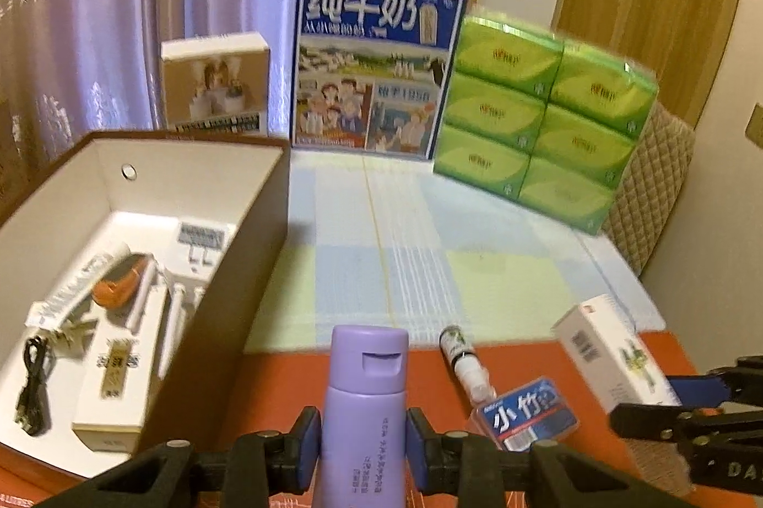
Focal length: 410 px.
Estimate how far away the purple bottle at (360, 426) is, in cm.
14.0
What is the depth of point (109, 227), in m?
0.42
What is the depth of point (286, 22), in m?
1.09
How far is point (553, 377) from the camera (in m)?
0.36
